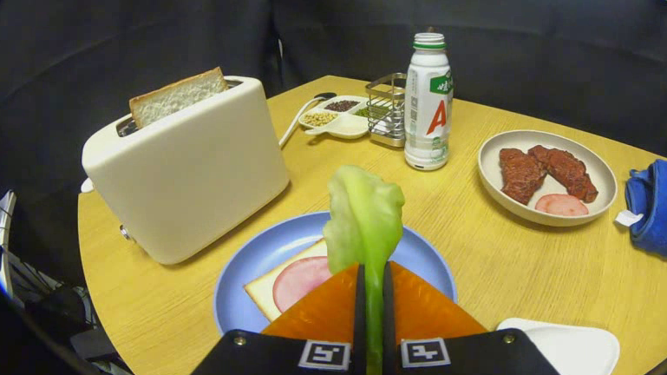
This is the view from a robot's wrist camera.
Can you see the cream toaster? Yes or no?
Yes
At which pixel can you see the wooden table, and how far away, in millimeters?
(507, 266), 246mm
